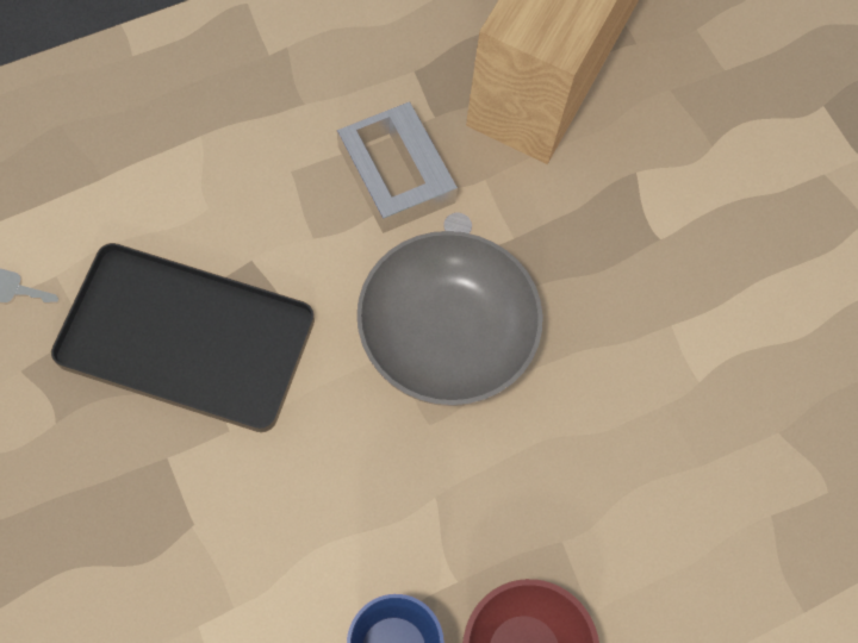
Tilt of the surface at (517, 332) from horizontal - 43 degrees
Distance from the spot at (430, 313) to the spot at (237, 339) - 13 cm
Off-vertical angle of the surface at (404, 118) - 90 degrees
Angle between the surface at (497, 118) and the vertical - 0 degrees
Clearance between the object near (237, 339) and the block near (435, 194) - 8 cm
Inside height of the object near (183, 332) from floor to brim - 1 cm
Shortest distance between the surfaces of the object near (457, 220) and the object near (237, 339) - 11 cm
